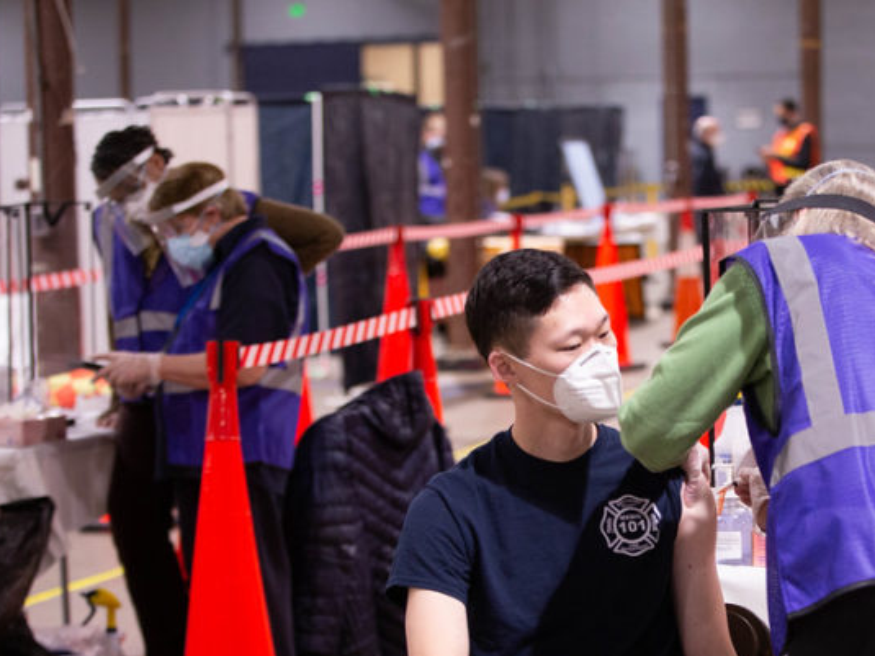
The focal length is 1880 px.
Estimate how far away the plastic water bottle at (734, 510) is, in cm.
441.4
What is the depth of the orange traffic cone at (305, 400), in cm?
775.0
